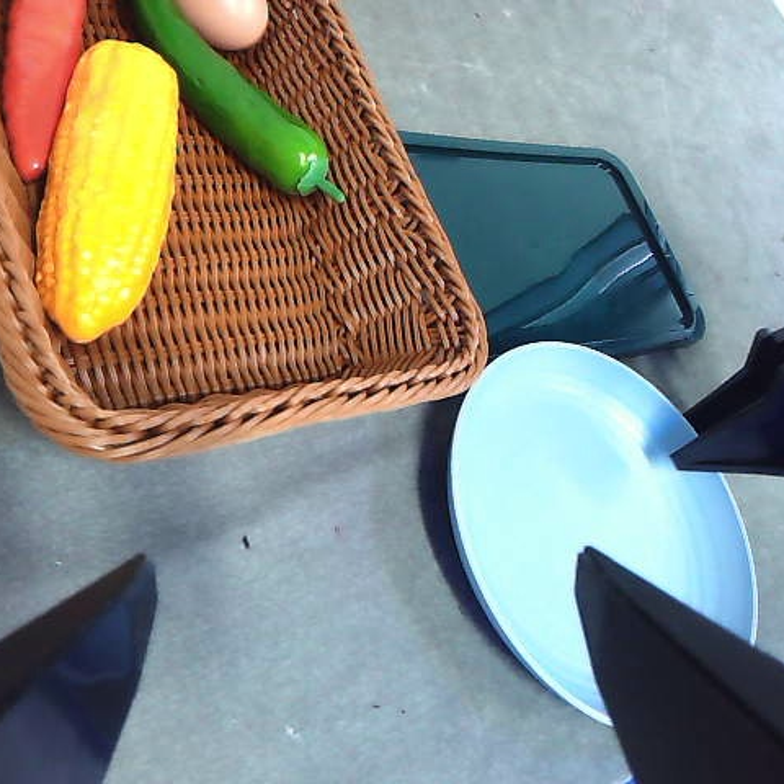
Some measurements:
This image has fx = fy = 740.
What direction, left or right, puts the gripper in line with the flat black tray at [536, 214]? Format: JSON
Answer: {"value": "right"}
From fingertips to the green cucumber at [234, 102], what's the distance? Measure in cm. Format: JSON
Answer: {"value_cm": 29}
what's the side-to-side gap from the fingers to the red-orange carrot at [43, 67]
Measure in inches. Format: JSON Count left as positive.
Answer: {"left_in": 5}
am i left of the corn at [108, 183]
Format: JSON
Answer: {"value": false}
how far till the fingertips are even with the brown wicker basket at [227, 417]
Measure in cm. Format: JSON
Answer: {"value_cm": 13}
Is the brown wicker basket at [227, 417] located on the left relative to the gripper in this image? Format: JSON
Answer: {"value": true}
